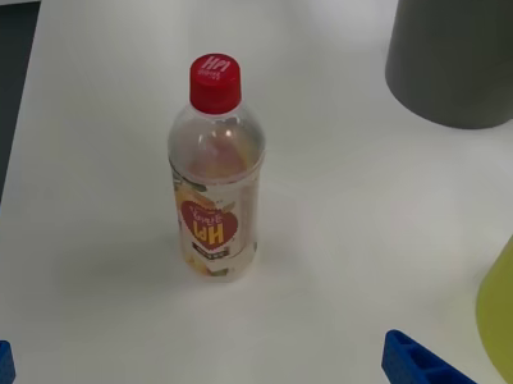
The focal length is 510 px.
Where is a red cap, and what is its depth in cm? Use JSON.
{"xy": [213, 82], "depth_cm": 28.7}
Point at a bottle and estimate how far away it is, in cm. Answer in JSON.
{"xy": [215, 154], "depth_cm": 31.9}
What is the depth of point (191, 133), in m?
0.318
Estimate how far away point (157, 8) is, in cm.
69.1
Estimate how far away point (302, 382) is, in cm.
39.1
